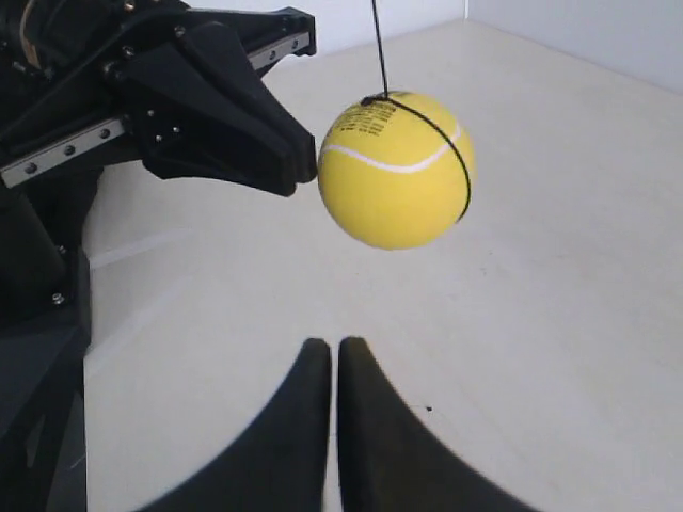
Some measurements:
- Give an estimate of the distance between the spot at (x=353, y=168) and the ball @ (x=398, y=171). Report lengths in centimetres.
= 1.5
- Estimate the camera's range to the ball @ (x=398, y=171). Report lengths in centimetres.
= 16.2
- Out of the spot at (x=84, y=481) and the spot at (x=141, y=249), which is closer in?
= spot at (x=84, y=481)
- How far into the scene is the spot at (x=622, y=405), counting from the camera (centimetres)?
= 31.8
- From the camera's point of view, is the spot at (x=353, y=168) or the spot at (x=61, y=261) farther away?
= spot at (x=61, y=261)
